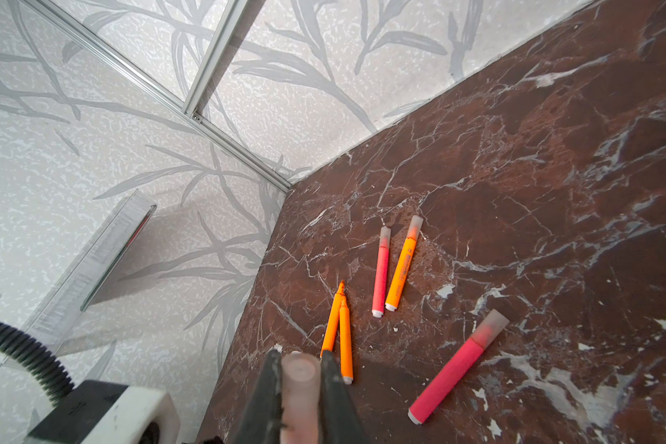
Operator: The gripper should line up with the red-pink pen @ (495, 322); which way should it move sideways?
Robot: right
Operator: Does a leftward translation of the gripper move it toward the orange pen @ (404, 263)?
Robot: no
Operator: Taking the red-pink pen @ (495, 322) as the reference, is the orange pen @ (404, 263) farther or closer from the camera's point of view?
Robot: farther
